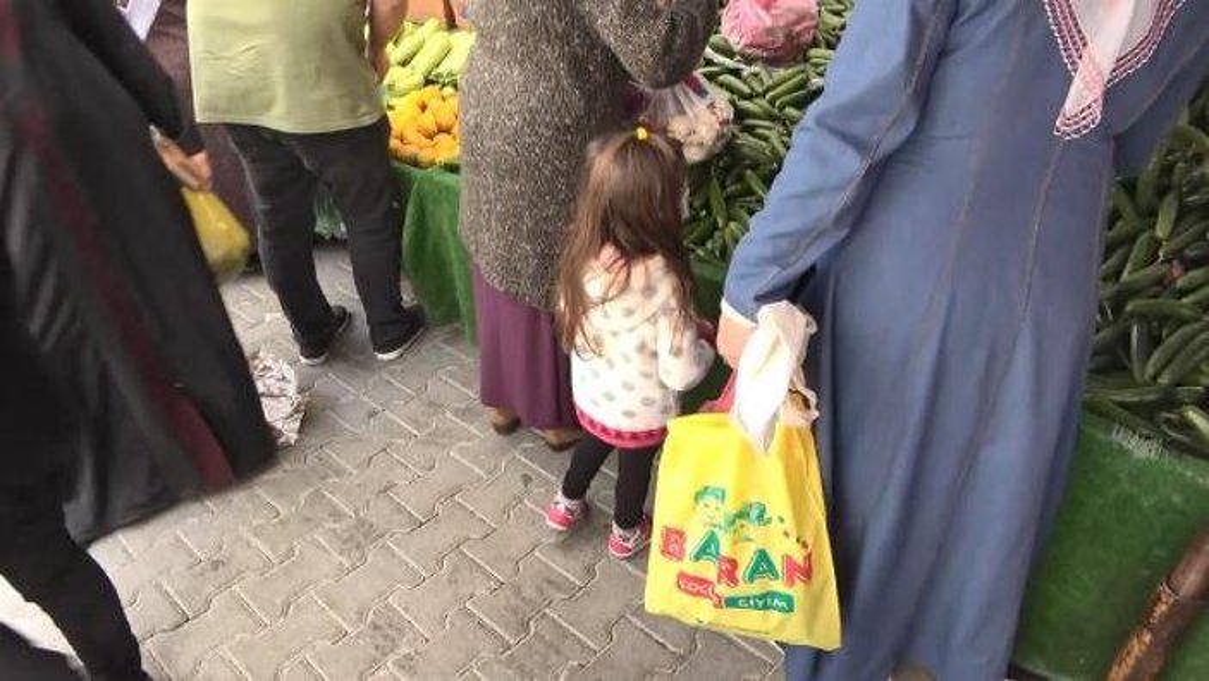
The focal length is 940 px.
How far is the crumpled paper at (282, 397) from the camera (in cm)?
331.2
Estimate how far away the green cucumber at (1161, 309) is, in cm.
204.3
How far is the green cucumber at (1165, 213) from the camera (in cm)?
216.0
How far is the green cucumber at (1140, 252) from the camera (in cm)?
219.1
